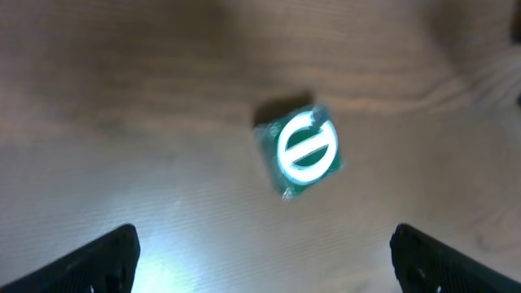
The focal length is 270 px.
lateral correction for the round white logo at (303,175) ... right
the small green box at (297,137) lateral position vs fingertips (centimetres; count right as positive) ... 3
